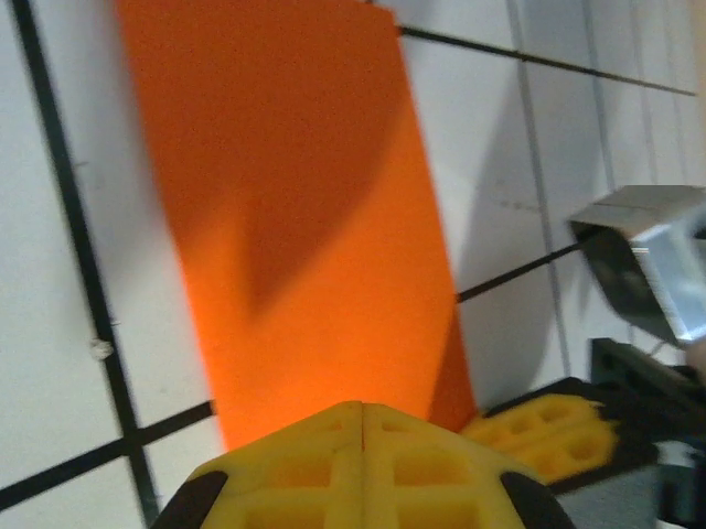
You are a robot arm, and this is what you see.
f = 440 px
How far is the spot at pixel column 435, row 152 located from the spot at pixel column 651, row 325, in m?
The distance is about 0.091 m.
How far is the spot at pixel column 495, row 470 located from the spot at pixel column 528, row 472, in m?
The distance is about 0.005 m.
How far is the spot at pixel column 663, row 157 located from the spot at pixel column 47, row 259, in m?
The distance is about 0.442 m.
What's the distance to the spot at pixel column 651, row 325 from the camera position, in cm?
The camera is 13.2 cm from the spot at pixel column 651, row 325.
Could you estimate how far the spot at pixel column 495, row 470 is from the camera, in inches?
Around 2.6 in.
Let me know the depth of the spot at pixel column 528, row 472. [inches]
2.6 in from the camera.
